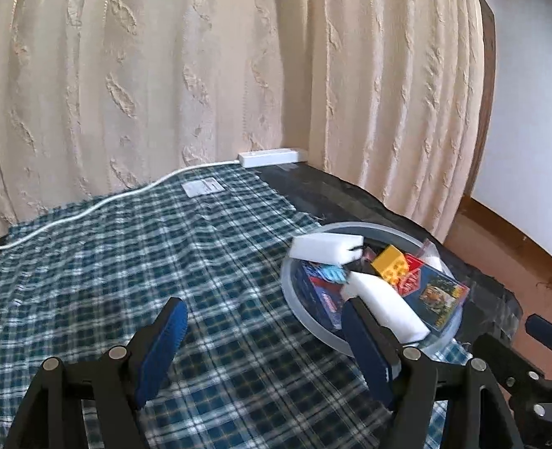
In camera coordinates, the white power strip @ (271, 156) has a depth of 65.0 centimetres.
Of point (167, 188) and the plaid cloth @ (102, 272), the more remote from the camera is point (167, 188).
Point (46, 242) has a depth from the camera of 34.5 centimetres.
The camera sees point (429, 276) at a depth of 24.1 centimetres.
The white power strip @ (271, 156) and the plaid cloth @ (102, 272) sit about 49.0 centimetres from each other.
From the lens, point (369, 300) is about 21.8 centimetres away.
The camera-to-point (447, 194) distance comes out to 120.0 centimetres.
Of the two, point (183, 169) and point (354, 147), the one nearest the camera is point (183, 169).
